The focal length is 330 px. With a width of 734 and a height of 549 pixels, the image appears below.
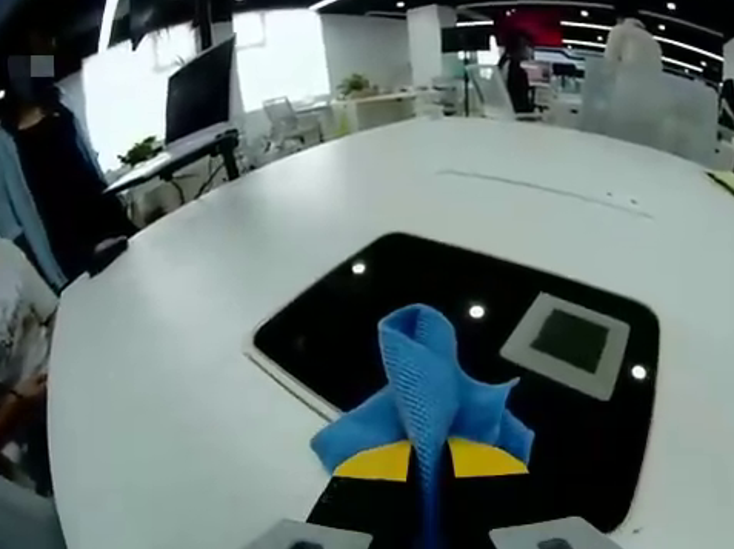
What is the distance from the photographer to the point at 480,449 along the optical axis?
88 mm

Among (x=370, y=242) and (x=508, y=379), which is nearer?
(x=508, y=379)

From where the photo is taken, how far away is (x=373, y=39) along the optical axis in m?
4.98

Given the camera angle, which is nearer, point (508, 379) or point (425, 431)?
point (425, 431)

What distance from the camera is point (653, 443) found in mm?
92

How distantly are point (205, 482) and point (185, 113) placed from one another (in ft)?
3.00

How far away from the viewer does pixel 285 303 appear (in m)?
0.23

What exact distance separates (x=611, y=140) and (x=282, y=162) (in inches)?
33.28

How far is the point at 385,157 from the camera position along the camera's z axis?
56.6 centimetres

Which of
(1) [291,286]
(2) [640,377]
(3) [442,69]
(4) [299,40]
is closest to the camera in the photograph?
(2) [640,377]

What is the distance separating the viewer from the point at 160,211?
3121mm

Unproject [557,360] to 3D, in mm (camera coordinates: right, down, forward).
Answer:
(98, 44, 143)

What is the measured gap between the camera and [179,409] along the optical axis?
0.17 meters

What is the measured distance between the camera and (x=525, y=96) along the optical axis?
1.64 m

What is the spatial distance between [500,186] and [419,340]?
307mm

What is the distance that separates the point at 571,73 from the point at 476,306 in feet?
23.99

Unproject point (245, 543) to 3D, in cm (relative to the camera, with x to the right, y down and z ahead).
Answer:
(-5.9, 11.3, 9.8)

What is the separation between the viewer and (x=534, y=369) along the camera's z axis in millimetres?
143

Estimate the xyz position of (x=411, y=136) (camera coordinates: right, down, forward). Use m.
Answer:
(0.100, -0.340, 0.740)

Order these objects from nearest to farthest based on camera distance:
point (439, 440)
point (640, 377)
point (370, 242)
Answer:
point (439, 440), point (640, 377), point (370, 242)

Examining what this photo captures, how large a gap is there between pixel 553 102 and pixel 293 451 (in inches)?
105.23

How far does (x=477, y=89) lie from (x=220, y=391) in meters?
2.37

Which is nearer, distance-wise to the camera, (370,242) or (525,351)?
(525,351)
